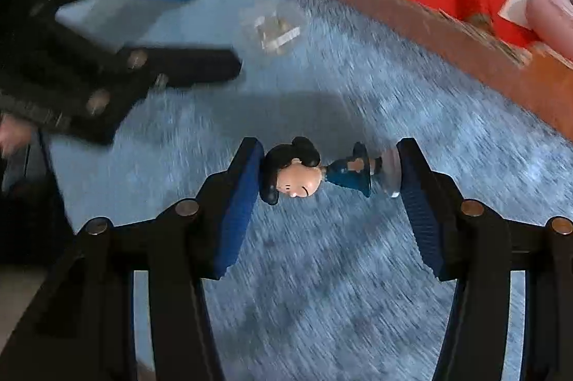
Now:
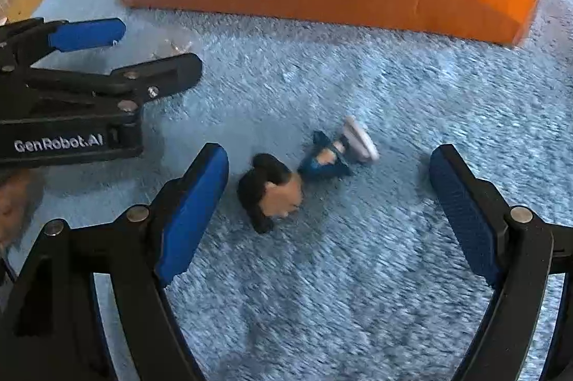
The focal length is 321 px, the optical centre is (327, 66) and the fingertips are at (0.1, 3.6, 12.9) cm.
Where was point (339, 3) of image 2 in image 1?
[463, 53]
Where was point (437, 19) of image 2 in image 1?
[550, 109]
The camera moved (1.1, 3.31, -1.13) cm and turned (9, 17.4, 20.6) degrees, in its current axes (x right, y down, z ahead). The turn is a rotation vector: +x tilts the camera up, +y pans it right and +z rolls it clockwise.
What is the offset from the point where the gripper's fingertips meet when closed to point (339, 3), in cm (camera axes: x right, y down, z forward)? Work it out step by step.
In image 1: (463, 53)
Lens distortion: small
With the camera's turn undone = (463, 53) rotated by (-9, -17.4, -20.6) degrees = (356, 75)
Shift in y = 75 - 3 = 72 px
Pixels from centre = 75 - 66 = 9 px
Depth = (focal length * move down - pixels from centre * move ahead) / shift = (321 * 3.31 - 9 * (-1.13)) / 72 = (1062.51 - (-10.17)) / 72 = 1072.68 / 72 = 14.9 cm
Right of the camera = (x - centre x) * depth / focal length = (339 - 327) * 14.9 / 321 = 0.6 cm
Down from the camera = (y - centre y) * depth / focal length = (3 - 66) * 14.9 / 321 = -2.9 cm
Offset = (right, down, depth) - fingertips = (0.6, -2.9, 14.9) - (0.1, 3.6, 12.9) = (0.5, -6.5, 2.0) cm
Between the fingers? no
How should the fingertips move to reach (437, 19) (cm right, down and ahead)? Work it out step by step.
In image 1: (550, 109)
Lens distortion: significant, but it mostly cancels in the depth
With the camera's turn undone = (550, 109) rotated by (-9, -17.4, -20.6) degrees = (440, 95)
Shift in y = 95 - 19 = 76 px
Pixels from centre = 95 - 66 = 29 px
Depth = (focal length * move down - pixels from centre * move ahead) / shift = (321 * 3.31 - 29 * (-1.13)) / 76 = (1062.51 - (-32.77)) / 76 = 1095.28 / 76 = 14.4 cm
Right of the camera ≈ 5.1 cm
Down from the camera ≈ -2.2 cm
Offset = (right, down, depth) - fingertips = (5.1, -2.2, 14.4) - (0.1, 3.6, 12.9) = (5.0, -5.8, 1.5) cm
Between the fingers? no
